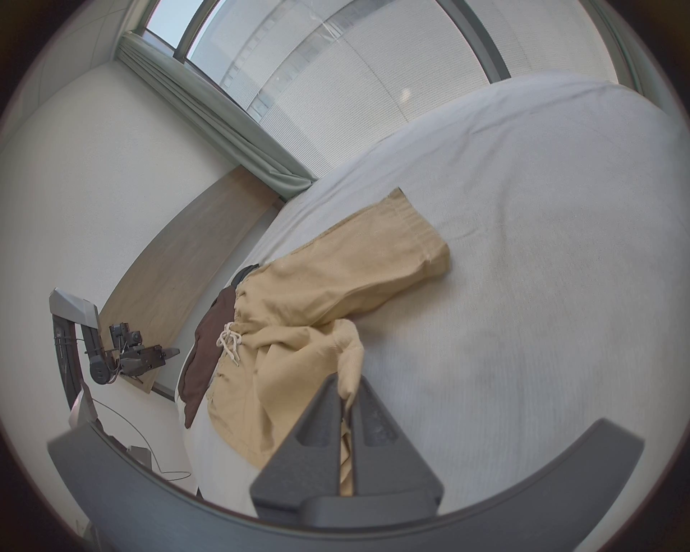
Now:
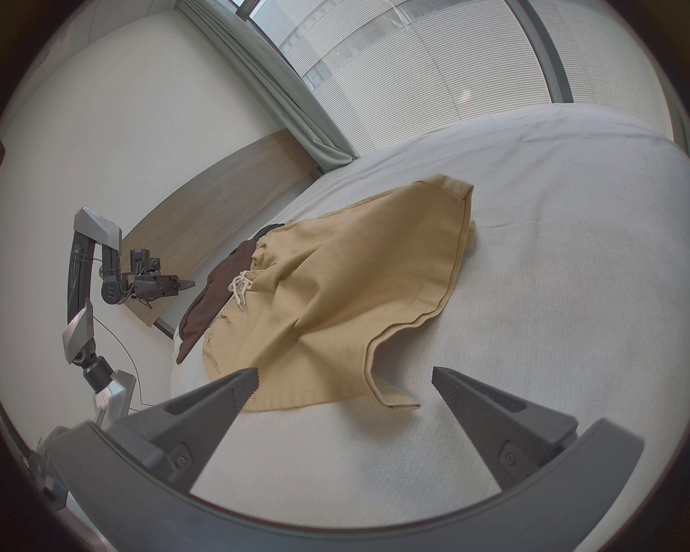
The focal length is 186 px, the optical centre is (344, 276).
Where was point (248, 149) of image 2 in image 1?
[207, 193]
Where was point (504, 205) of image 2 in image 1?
[467, 210]
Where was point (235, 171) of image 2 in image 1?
[199, 218]
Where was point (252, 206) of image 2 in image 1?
[223, 249]
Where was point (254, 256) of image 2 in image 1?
[236, 306]
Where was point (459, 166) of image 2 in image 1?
[414, 175]
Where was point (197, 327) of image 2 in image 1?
[197, 388]
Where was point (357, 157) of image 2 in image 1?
[315, 180]
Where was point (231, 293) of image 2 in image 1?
[221, 349]
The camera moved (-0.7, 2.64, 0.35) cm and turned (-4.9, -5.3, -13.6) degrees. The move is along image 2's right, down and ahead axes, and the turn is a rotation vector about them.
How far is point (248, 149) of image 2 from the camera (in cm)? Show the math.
Same point in image 1: (207, 193)
Lens distortion: too large to triangulate
Estimated depth: about 95.4 cm
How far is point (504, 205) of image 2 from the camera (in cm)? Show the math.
Same point in image 1: (467, 210)
Lens distortion: too large to triangulate
Estimated depth: about 16.0 cm
